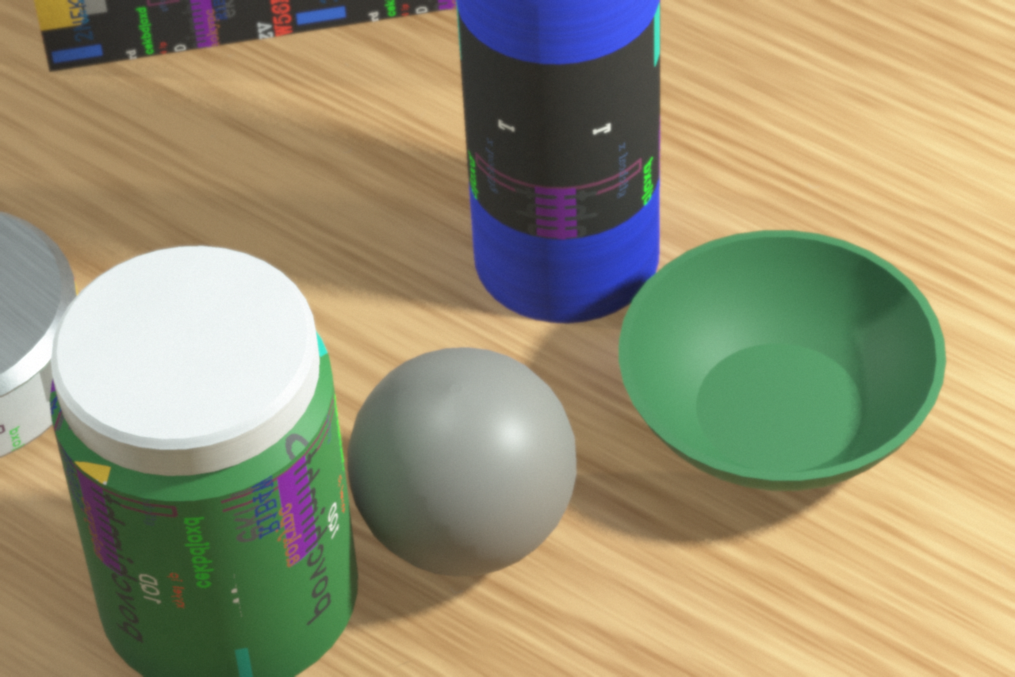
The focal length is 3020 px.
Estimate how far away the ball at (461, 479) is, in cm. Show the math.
Physical span ≈ 6.5 cm
Edges: (455, 347), (467, 575)
Span in pixels = √((467 - 455)² + (575 - 347)²) = 228 px
Distance from the camera = focal length × physical span / span in pixels = 3020 × 6.5 / 228 = 86.1 cm
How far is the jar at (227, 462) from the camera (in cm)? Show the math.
Physical span ≈ 7.5 cm
Edges: (66, 483), (341, 448)
Span in pixels = √((341 - 66)² + (483 - 448)²) = 277 px
Distance from the camera = focal length × physical span / span in pixels = 3020 × 7.5 / 277 = 81.8 cm
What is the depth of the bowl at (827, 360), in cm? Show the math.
Physical span ≈ 9.7 cm
Edges: (618, 360), (946, 360)
Span in pixels = 946 - 618 = 328 px
Distance from the camera = focal length × physical span / span in pixels = 3020 × 9.7 / 328 = 89.3 cm
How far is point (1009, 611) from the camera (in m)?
0.878
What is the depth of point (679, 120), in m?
1.010
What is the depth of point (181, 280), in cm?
81.4
